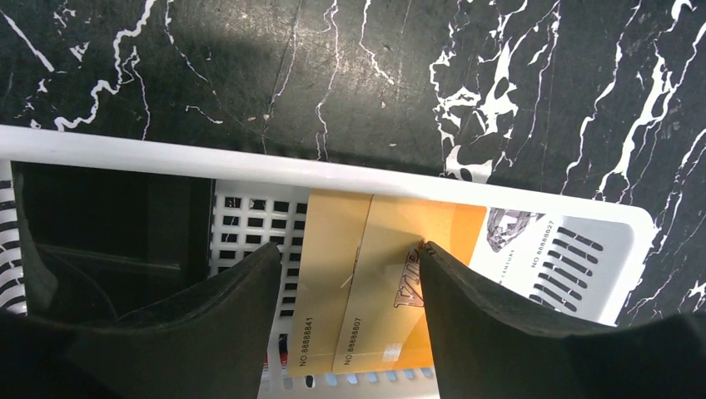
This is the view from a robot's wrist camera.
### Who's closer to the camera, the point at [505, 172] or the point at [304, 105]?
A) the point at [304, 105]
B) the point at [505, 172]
A

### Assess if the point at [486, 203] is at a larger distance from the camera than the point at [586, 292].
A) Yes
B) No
B

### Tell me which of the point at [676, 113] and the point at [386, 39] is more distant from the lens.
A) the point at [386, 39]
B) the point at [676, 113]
B

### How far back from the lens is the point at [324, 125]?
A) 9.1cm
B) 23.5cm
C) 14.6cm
C

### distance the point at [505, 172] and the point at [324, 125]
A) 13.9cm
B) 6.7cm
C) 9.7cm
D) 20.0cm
C

